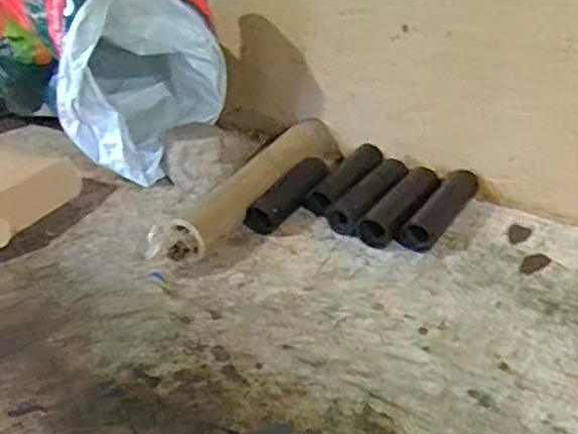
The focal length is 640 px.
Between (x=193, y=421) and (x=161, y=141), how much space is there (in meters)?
0.60

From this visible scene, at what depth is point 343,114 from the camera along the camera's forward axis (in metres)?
1.19

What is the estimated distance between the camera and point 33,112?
1.40 metres

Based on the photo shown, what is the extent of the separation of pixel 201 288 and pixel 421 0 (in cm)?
55.4

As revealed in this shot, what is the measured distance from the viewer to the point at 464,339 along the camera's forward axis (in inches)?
32.07

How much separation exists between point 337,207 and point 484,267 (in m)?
0.24

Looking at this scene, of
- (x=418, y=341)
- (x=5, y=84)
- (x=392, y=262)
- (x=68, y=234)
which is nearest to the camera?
(x=418, y=341)

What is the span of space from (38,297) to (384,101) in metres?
0.65

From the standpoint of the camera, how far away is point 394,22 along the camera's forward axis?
1.04m

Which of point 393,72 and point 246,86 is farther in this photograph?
point 246,86

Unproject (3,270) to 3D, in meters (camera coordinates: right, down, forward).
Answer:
(-0.443, 0.084, 0.981)

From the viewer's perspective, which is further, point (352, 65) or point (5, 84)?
point (5, 84)

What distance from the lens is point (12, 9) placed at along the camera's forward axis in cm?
112.6

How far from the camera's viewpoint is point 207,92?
4.068 ft

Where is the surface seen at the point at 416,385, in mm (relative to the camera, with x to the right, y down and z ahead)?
(146, 193, 757)

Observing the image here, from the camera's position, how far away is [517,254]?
37.62 inches

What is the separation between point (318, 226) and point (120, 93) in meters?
0.59

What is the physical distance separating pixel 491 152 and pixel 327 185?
0.27 metres

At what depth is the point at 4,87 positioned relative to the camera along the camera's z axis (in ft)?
4.17

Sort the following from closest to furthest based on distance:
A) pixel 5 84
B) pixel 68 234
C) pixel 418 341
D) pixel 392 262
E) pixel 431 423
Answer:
pixel 431 423, pixel 418 341, pixel 392 262, pixel 68 234, pixel 5 84

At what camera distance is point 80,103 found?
105.8 centimetres

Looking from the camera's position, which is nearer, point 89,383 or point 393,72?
point 89,383

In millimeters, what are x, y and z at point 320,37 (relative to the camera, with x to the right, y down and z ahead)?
(56, -320, 1148)
